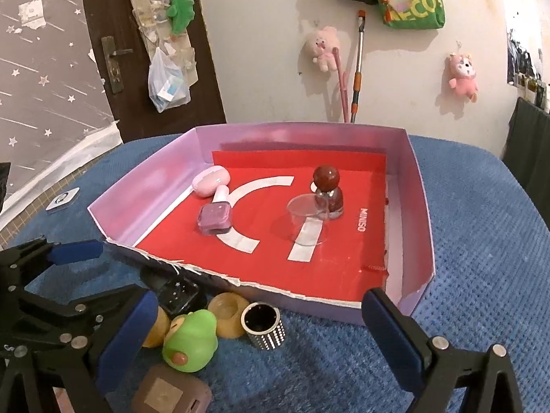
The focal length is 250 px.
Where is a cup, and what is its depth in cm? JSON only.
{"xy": [308, 210], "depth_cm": 23.3}
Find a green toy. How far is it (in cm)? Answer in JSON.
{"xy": [191, 340], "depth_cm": 13.5}
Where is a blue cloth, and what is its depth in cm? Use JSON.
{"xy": [319, 399], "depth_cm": 12.3}
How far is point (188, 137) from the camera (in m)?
0.361
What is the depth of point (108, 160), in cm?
58.3
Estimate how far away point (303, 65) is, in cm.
114.4
